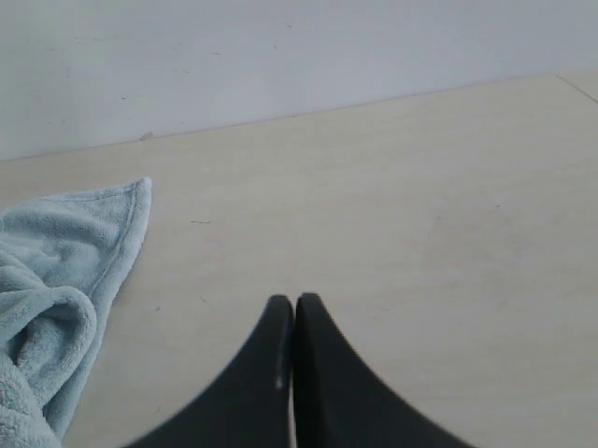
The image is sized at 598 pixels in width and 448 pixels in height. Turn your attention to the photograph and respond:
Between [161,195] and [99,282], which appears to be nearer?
[99,282]

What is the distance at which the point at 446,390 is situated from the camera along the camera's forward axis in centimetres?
28.5

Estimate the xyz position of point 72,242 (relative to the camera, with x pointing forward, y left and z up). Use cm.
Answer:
(47.8, 23.2, -4.3)

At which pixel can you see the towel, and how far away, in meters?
[57,262], 0.452 meters

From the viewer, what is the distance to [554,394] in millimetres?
273

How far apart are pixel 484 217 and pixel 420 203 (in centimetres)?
5.9

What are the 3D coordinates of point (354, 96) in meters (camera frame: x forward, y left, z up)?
(0.655, -0.081, 0.148)

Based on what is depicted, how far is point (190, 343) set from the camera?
1.136 feet

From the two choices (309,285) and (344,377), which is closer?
(344,377)

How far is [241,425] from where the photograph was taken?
0.06m

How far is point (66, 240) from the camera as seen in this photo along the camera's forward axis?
1.586 ft

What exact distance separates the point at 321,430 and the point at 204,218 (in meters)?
0.43

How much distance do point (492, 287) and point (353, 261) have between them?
4.29 inches

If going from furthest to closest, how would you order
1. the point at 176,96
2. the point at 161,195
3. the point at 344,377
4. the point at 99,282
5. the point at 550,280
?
the point at 176,96 → the point at 161,195 → the point at 99,282 → the point at 550,280 → the point at 344,377

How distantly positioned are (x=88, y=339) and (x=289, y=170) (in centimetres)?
28.1

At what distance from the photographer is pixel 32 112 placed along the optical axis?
64.7 centimetres

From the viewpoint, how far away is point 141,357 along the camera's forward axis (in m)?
0.34

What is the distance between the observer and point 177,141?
65.6cm
